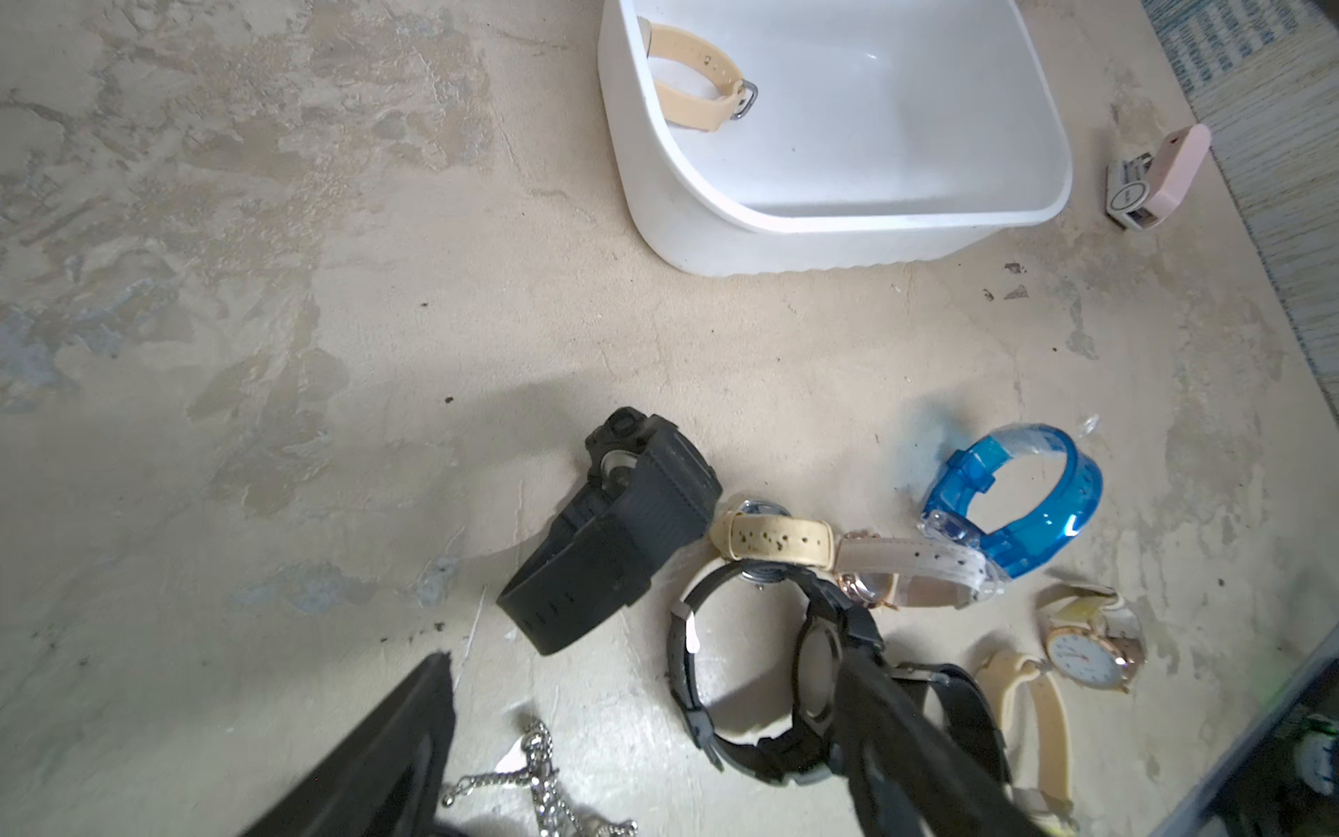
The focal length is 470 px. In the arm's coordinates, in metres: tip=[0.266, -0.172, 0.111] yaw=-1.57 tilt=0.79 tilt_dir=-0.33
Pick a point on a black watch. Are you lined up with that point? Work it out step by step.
Black watch: pixel (616, 536)
Spot straight below the gripper: (608, 639)
Offset right in the image ~ -0.001 m
Offset up in the image ~ 0.026 m
Image right, in the arm's axes = (cos(yaw), sin(yaw)) = (cos(-1.57), sin(-1.57)) = (0.001, -1.000)
Image up, in the arm's axes = (-sin(yaw), cos(yaw)) = (1.000, 0.001)
Move = offset right * image right + offset up * image up = -0.001 * (0.001, -1.000) + 0.026 * (1.000, 0.001) = (0.026, 0.001) m
Target = tip + move = (0.266, -0.172) + (0.026, 0.001) = (0.292, -0.171) m
Distance to move = sqrt(0.026**2 + 0.001**2) = 0.026 m
Lined up (within 0.02 m)? 0.026 >= 0.02, so no
